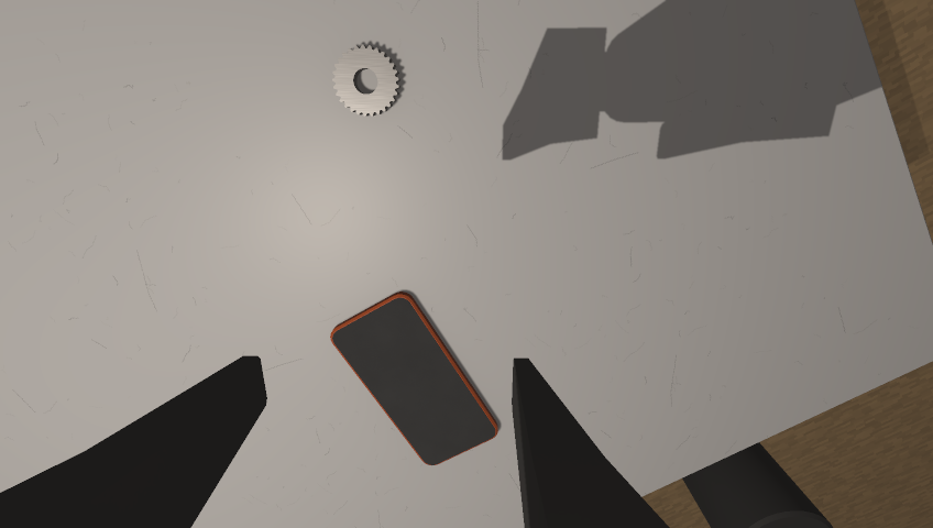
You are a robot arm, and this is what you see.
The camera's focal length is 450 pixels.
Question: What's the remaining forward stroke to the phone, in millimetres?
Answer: Roughly 188 millimeters.

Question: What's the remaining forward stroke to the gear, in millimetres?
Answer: Roughly 186 millimeters.

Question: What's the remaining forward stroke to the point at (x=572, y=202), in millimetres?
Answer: Roughly 199 millimeters.

